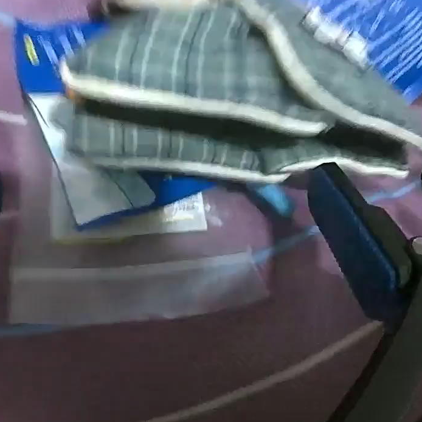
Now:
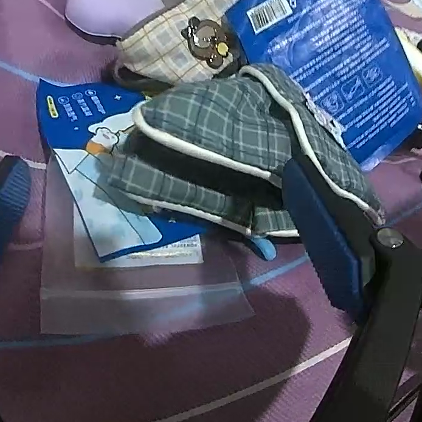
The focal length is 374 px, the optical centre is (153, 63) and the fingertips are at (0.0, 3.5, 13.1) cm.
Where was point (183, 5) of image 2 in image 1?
out of view
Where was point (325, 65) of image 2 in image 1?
out of view
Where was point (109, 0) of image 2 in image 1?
out of view
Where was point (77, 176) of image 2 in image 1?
[56, 129]
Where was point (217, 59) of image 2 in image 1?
out of view
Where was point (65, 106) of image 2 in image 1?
[46, 48]
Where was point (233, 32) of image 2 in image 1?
out of view
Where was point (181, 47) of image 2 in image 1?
out of view
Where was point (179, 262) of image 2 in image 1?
[176, 230]
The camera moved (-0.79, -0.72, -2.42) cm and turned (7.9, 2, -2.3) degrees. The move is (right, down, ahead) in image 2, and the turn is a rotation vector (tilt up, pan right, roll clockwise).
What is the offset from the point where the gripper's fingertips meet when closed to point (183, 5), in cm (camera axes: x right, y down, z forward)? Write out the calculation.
In image 1: out of view, so can't triangulate
Depth by eye ≈ 18.7 cm
Right of the camera = (x - centre x) · depth / focal length = (183 - 153) · 18.7 / 374 = 1.5 cm
Down from the camera = (y - centre y) · depth / focal length = (5 - 63) · 18.7 / 374 = -2.9 cm
From the fingertips = (right, down, depth) - fingertips = (1.5, -2.9, 18.7) - (0.0, 3.5, 13.1) = (1.5, -6.4, 5.6) cm
Is that point where the fingertips would close? no
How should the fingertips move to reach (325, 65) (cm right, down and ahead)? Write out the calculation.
In image 1: out of view, so can't triangulate
Depth by eye ≈ 17.9 cm
Right of the camera ≈ 8.9 cm
Down from the camera ≈ 0.1 cm
From the fingertips = (right, down, depth) - fingertips = (8.9, 0.1, 17.9) - (0.0, 3.5, 13.1) = (8.9, -3.4, 4.8) cm
Is that point where the fingertips would close? no
